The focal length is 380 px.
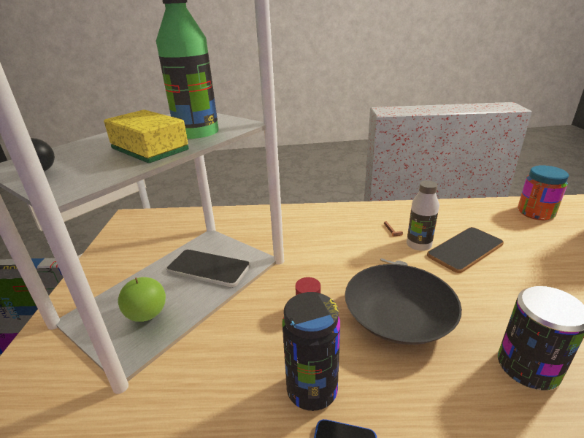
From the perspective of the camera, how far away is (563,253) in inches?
27.81

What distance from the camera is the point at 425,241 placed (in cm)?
71.9

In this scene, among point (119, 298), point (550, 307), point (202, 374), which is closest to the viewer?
point (550, 307)

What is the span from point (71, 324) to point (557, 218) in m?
0.949

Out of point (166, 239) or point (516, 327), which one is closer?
point (516, 327)

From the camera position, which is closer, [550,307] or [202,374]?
[550,307]

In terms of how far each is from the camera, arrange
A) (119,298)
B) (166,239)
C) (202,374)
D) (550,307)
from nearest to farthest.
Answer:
1. (550,307)
2. (202,374)
3. (119,298)
4. (166,239)

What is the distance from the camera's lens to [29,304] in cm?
111.7

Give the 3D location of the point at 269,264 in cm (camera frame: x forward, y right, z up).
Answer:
(69.9, -4.1, -8.4)

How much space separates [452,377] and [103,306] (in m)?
0.533

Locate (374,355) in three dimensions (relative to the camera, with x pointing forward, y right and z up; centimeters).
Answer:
(52.6, 11.4, -18.8)

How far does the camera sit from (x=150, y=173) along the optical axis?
0.440 metres

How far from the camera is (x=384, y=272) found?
632 mm

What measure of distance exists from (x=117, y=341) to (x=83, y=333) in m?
0.059

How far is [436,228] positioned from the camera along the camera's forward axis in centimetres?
79.5

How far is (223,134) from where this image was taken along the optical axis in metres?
0.544

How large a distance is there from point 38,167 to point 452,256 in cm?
64.2

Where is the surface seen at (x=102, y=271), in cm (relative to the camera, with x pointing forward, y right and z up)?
(71.2, -35.4, -9.8)

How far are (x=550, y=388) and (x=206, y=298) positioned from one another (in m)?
0.491

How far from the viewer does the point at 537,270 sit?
0.668m

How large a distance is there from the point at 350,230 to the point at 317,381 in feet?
1.376

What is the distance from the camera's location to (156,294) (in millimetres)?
568
